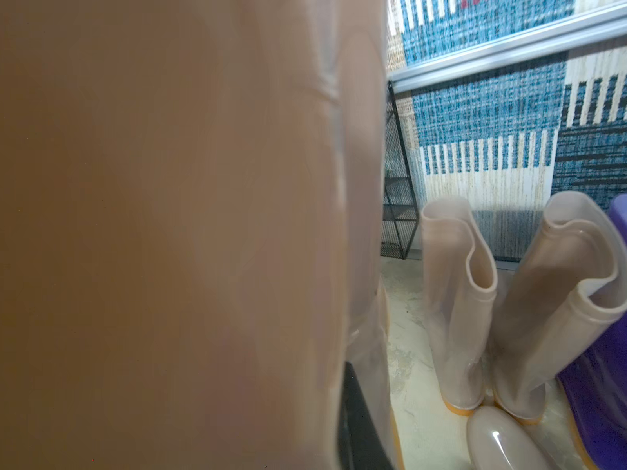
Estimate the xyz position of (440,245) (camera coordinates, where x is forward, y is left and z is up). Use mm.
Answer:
(321, -158, -12)

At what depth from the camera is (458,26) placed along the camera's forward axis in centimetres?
38.0

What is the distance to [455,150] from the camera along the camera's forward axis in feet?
1.62

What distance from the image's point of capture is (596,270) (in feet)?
0.73

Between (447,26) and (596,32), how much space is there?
0.578 feet

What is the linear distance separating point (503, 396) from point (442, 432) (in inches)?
3.89

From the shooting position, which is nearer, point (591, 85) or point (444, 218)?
point (444, 218)

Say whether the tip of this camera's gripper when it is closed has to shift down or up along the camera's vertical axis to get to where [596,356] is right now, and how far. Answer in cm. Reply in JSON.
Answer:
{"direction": "down", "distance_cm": 6.3}

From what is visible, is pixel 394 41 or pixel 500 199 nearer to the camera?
pixel 394 41

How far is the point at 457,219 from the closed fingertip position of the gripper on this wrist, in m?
0.28

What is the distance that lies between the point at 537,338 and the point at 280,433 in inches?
12.05

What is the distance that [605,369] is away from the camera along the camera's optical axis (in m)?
0.24

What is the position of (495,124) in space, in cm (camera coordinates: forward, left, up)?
(43.5, -31.1, 17.6)

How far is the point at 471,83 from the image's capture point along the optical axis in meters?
0.42

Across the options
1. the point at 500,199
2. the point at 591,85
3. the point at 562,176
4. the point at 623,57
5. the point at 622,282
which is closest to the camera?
the point at 622,282

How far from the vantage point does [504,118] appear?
16.68 inches

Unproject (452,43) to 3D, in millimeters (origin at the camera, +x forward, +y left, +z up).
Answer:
(396, -215, 276)

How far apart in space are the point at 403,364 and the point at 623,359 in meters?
0.30

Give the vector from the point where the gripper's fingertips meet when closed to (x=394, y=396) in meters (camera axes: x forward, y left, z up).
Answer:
(0.342, -0.131, -0.202)

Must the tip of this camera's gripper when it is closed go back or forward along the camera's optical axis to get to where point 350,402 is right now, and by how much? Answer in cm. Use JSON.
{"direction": "back", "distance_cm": 2.2}

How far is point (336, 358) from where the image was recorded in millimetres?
72

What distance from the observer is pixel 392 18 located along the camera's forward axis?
0.42 meters

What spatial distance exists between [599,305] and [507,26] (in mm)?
362

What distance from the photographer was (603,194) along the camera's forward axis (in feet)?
1.35

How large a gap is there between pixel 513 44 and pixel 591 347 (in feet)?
1.19

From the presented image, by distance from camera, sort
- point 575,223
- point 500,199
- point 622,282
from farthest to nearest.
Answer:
point 500,199, point 575,223, point 622,282

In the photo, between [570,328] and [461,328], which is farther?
[461,328]
